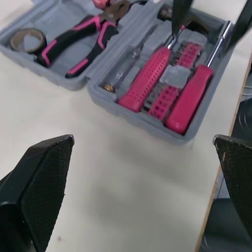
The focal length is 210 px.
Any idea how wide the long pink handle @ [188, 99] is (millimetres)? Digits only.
21
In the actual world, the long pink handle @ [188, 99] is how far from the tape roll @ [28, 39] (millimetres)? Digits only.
203
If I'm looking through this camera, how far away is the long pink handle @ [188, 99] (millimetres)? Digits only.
213
